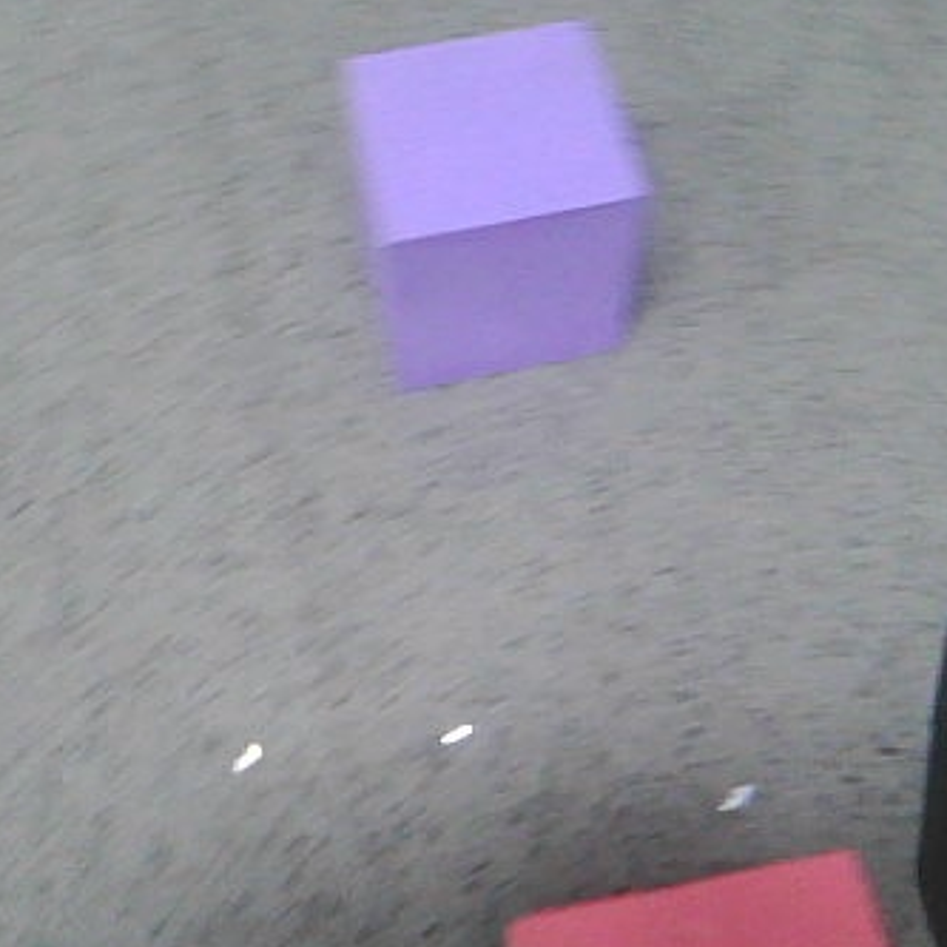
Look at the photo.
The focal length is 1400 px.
Which way is the purple cube near (499, 163) from the fingertips, left or right, and how far, in inches?
Right 0.8 inches.
how much further does the gripper need to advance to be level with the purple cube near (499, 163)
a) 16.8 inches b) 8.8 inches c) 4.6 inches d) 32.2 inches
b
Up-down offset from the TCP line to the purple cube near (499, 163), per the wrist camera, in inches?
Up 0.6 inches.
